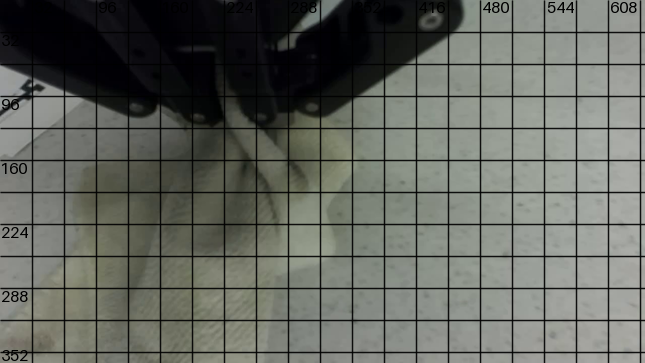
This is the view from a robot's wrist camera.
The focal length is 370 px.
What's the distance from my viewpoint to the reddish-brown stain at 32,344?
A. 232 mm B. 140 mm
B.
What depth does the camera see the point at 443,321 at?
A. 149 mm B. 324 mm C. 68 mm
A.
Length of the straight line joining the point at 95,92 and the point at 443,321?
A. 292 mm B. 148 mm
B.
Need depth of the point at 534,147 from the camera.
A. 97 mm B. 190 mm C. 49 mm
B.
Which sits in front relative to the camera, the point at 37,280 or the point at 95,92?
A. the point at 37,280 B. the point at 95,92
B.
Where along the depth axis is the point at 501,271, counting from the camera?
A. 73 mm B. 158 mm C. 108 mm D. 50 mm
B.
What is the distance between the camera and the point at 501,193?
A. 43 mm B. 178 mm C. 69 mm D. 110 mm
B.
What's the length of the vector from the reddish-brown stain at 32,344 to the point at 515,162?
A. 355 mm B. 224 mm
B.
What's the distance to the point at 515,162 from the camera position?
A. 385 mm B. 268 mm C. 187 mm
C.
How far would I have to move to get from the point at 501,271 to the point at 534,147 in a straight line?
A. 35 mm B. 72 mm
B.
